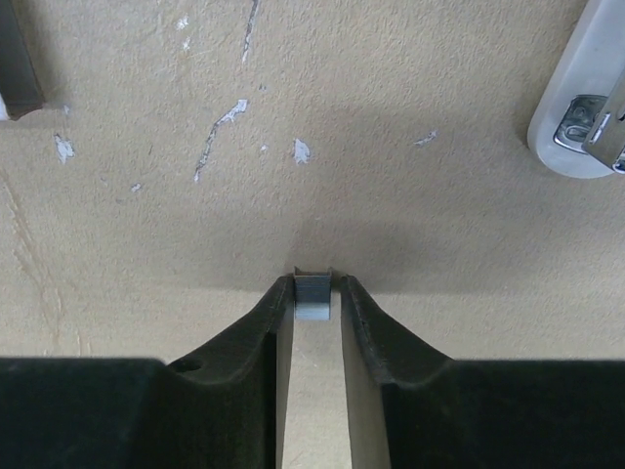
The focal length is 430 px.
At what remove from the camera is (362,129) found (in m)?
0.12

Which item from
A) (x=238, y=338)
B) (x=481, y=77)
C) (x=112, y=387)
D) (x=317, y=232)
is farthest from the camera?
(x=317, y=232)

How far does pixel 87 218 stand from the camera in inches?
5.52

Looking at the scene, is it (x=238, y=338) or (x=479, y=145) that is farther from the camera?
(x=479, y=145)

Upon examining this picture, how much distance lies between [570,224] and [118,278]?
0.16 m

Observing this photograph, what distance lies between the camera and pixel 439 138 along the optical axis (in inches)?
4.83

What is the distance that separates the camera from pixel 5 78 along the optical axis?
0.347 ft

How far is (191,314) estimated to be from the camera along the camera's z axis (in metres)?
0.16

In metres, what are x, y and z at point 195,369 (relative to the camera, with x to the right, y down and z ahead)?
(-0.020, 0.023, 0.072)

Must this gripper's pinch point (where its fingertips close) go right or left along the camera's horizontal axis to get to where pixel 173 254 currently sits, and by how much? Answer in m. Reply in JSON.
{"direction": "left", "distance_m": 0.049}

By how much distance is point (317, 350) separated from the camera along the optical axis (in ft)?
0.55

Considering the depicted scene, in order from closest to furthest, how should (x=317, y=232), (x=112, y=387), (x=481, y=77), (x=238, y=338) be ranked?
(x=112, y=387)
(x=238, y=338)
(x=481, y=77)
(x=317, y=232)

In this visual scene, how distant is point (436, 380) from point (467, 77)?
97mm

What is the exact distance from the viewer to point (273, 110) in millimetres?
120

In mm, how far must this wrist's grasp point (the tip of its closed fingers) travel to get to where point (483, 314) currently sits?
64

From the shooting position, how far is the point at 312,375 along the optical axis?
0.578ft

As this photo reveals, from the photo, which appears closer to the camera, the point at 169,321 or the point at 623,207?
the point at 623,207

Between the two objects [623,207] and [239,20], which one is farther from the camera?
[623,207]

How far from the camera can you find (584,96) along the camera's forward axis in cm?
10.5

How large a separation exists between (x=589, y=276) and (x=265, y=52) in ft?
0.43

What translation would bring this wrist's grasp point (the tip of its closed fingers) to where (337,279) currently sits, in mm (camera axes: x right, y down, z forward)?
(7, -2, 1)

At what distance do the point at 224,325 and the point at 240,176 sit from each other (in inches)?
2.49

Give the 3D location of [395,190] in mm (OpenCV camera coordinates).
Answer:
(26, -14, 131)

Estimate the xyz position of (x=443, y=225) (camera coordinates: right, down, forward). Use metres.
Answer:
(0.043, -0.003, 0.137)

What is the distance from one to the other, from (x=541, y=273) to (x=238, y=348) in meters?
0.11

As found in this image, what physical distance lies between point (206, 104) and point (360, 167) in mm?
48

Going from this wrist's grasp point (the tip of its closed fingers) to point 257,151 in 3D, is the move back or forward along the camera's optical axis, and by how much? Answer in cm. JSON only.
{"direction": "back", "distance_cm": 2.3}
